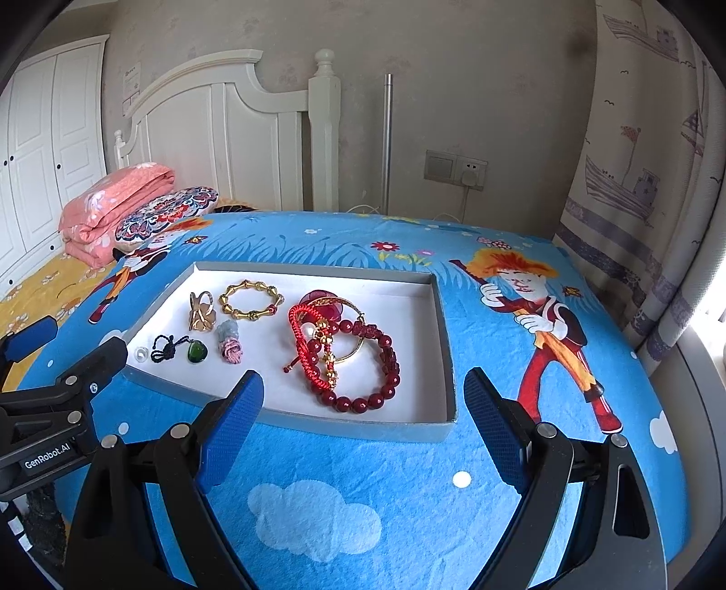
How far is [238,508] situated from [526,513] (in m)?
0.17

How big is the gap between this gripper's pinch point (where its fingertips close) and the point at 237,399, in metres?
0.06

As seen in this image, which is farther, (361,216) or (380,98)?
(380,98)

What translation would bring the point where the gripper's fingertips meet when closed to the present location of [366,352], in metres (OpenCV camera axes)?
(0.000, 0.008, 0.107)

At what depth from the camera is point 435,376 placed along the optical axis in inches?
8.24

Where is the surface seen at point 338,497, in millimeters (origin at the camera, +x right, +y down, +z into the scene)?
(-16, 121, 141)

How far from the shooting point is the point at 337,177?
0.80 meters

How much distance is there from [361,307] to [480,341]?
4.85 inches

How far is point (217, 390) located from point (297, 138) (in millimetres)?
791

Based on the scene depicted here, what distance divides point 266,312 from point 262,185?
773mm

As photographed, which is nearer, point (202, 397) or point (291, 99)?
point (202, 397)

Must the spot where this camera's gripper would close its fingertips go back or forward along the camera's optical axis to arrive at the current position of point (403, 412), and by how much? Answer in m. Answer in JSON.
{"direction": "forward", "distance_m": 0.061}

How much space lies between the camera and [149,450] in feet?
0.19

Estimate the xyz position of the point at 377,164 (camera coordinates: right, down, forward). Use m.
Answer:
(0.036, -0.400, 0.760)

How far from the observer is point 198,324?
0.25m

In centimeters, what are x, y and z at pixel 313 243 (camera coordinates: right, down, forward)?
(-7.7, -8.4, 40.7)

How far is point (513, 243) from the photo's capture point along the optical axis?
0.45m

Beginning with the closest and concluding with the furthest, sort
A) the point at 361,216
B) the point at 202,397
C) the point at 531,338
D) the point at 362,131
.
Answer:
1. the point at 202,397
2. the point at 531,338
3. the point at 361,216
4. the point at 362,131

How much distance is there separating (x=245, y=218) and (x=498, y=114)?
2.214 feet

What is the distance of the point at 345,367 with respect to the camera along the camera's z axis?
8.79 inches

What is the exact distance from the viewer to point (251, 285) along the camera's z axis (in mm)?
303

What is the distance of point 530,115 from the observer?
525mm

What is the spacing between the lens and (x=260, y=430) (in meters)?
0.17

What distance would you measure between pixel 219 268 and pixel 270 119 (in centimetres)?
69.0

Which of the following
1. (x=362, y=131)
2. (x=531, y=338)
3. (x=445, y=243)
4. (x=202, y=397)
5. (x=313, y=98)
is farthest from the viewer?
(x=362, y=131)

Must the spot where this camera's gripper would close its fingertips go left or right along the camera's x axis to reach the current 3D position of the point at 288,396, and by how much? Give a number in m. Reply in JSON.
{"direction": "left", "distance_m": 0.059}

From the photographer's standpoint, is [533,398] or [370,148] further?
[370,148]
